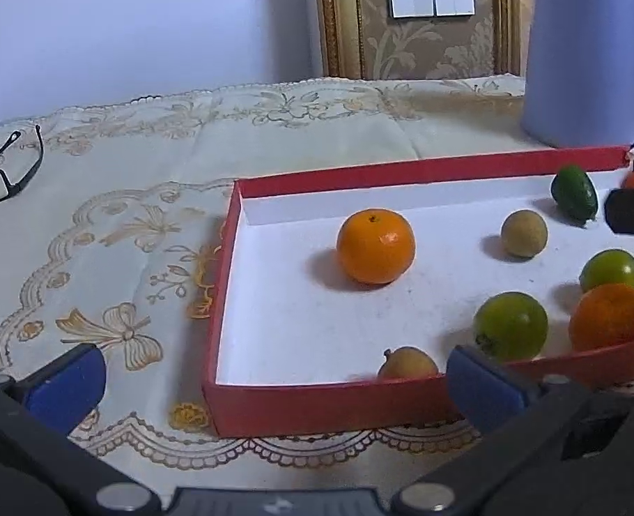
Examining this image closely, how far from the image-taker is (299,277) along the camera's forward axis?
0.307 metres

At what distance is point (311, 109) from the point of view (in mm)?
579

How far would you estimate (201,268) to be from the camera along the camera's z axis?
321mm

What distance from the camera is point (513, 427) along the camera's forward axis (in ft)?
0.260

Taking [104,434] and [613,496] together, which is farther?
[104,434]

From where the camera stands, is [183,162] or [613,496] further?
[183,162]

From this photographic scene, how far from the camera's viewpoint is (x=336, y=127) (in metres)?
0.521

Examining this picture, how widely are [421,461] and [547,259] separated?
16.6 centimetres

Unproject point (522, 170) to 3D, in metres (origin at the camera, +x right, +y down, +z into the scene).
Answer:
(0.152, -0.062, 0.357)

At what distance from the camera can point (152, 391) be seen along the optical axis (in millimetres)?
234

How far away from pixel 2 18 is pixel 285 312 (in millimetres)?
925

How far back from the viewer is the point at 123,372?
0.245 metres

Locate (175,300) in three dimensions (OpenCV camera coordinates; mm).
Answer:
(-82, 25, 294)

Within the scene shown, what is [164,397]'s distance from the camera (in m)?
0.231

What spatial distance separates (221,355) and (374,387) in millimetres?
78

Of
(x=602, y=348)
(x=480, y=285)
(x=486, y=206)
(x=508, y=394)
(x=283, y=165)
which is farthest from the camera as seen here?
(x=283, y=165)

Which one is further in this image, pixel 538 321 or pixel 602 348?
pixel 538 321

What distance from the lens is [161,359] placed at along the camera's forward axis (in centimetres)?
25.2

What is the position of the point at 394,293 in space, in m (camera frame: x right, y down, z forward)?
(0.043, 0.020, 0.287)

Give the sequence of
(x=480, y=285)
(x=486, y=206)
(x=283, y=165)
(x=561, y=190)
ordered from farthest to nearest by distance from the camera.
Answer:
(x=283, y=165) → (x=486, y=206) → (x=561, y=190) → (x=480, y=285)

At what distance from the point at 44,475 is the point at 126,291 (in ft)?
0.821

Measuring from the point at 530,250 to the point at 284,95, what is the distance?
433 millimetres

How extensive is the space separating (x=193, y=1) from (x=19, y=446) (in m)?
0.972
